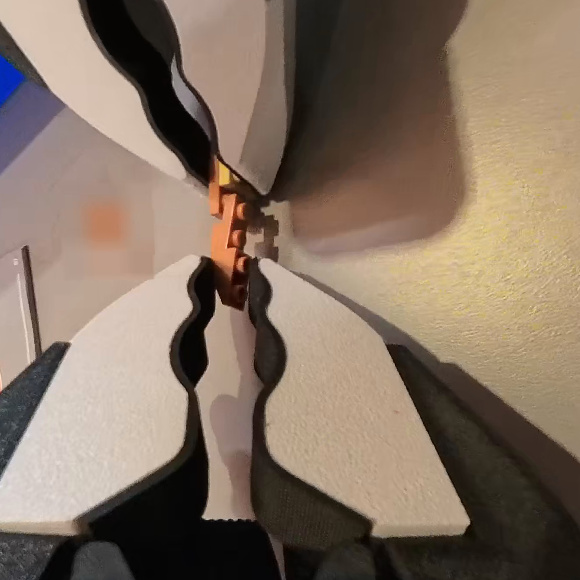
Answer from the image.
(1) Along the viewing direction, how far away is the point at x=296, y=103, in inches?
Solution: 5.8in from the camera.
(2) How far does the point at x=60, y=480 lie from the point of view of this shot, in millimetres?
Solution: The point at x=60, y=480 sits about 63mm away.
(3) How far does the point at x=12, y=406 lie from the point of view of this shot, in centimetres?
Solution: Around 7.3cm.
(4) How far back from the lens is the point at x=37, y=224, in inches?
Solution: 8.1in, roughly.
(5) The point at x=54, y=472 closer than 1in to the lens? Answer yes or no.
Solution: No
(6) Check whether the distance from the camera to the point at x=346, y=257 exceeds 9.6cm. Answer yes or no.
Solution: Yes
